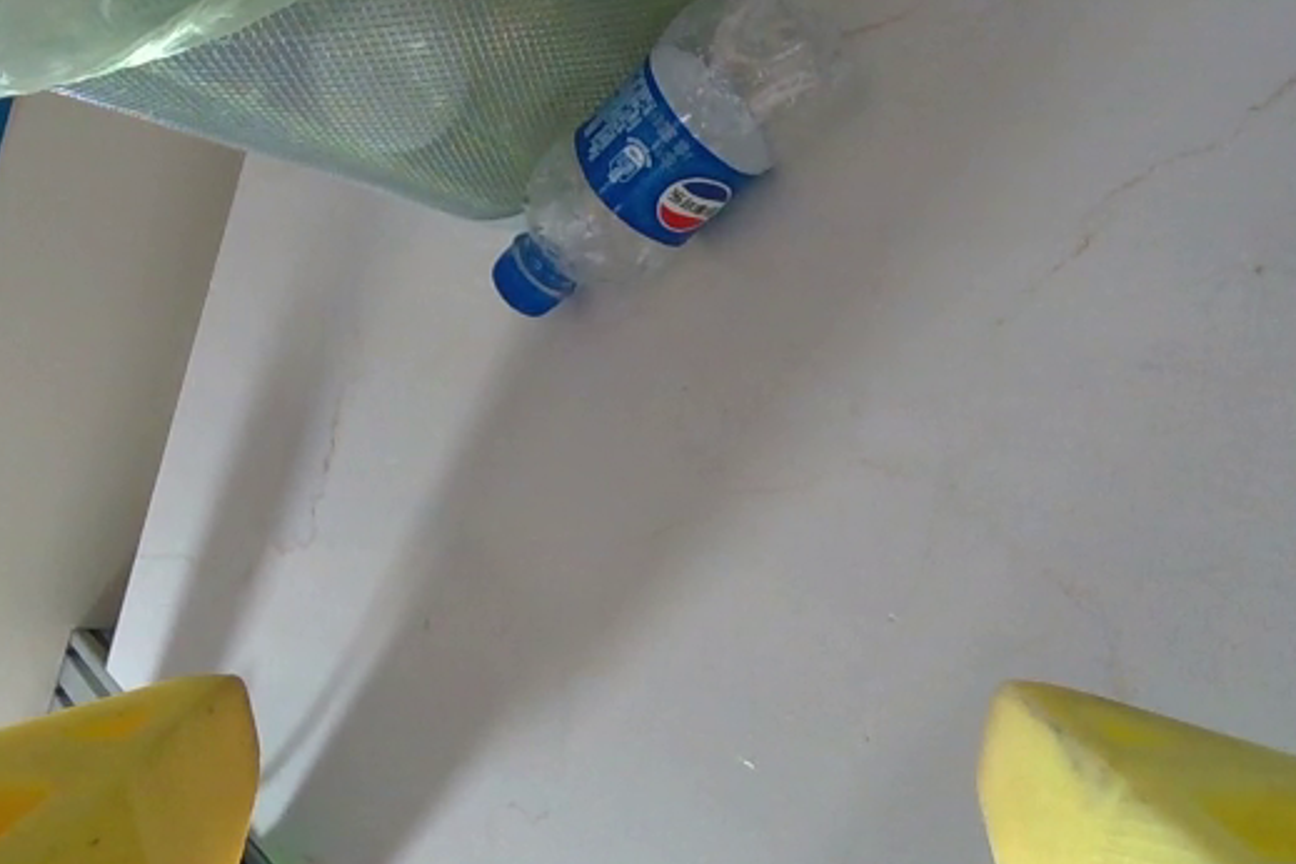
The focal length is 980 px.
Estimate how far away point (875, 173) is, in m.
0.328
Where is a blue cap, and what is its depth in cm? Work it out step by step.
Location: (528, 278)
Endpoints: (505, 255), (556, 306)
Size in pixels = √((556 - 505)² + (306 - 255)²) = 72 px
Physical size ≈ 2.9 cm
Depth = focal length × physical size / size in pixels = 980 × 2.9 / 72 = 39.5 cm
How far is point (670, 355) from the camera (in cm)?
37.3
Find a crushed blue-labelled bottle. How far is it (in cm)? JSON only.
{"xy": [662, 158], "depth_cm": 32.5}
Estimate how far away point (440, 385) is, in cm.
46.6
